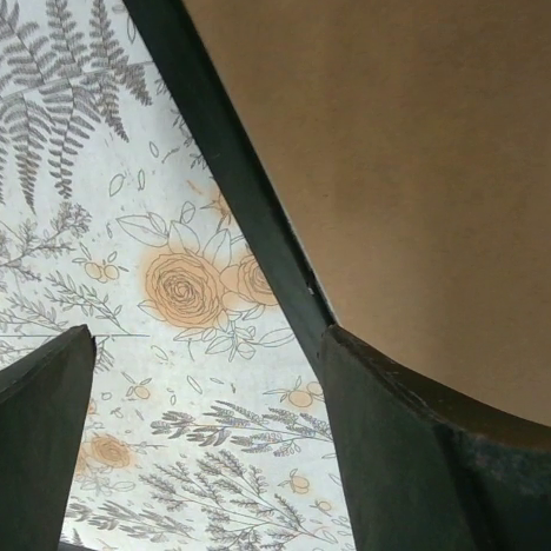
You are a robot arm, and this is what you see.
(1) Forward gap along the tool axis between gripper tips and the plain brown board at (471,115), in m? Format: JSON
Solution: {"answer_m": 0.057}
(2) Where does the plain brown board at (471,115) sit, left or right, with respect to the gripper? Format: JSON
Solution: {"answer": "right"}
